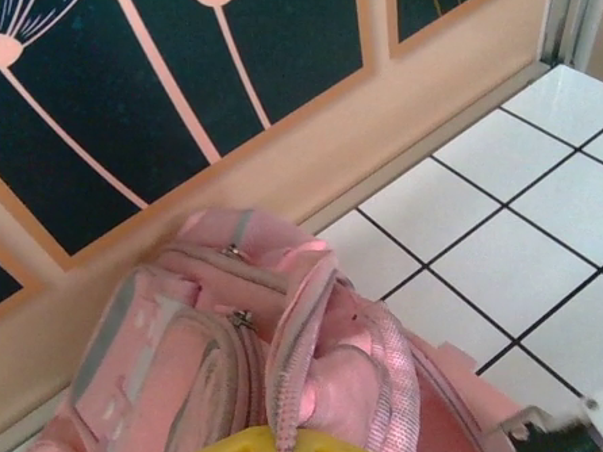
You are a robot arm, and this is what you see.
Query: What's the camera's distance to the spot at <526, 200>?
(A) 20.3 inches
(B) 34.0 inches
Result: (A)
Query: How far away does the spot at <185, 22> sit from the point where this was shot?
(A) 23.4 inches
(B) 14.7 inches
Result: (B)
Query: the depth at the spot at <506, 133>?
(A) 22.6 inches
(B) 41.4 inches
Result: (A)
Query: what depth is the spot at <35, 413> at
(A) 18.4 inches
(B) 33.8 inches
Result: (A)
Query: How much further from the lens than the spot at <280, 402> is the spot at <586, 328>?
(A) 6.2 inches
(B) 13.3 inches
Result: (B)
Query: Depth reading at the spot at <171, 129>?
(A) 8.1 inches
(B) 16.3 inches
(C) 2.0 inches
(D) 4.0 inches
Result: (B)
